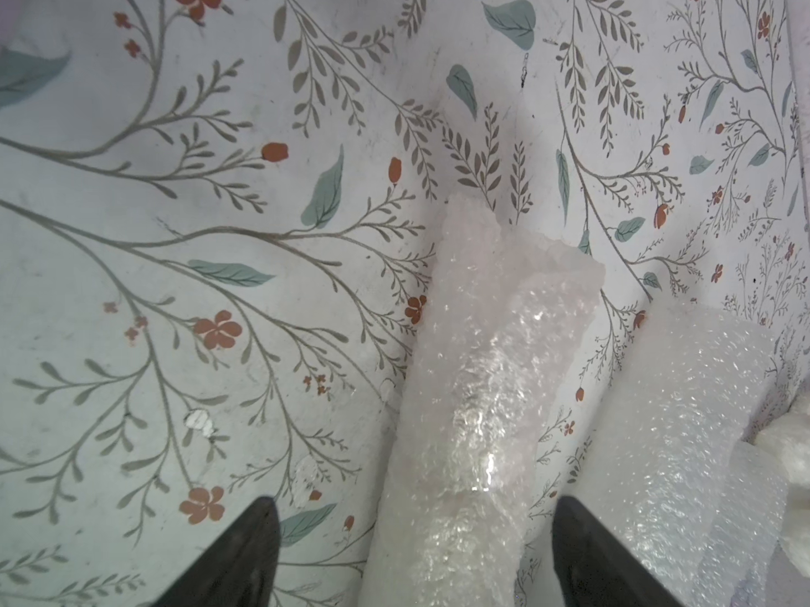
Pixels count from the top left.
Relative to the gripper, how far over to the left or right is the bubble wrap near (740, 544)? 29.7 centimetres to the right
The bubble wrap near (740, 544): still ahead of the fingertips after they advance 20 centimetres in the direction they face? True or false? false
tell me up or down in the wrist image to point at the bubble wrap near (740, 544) down
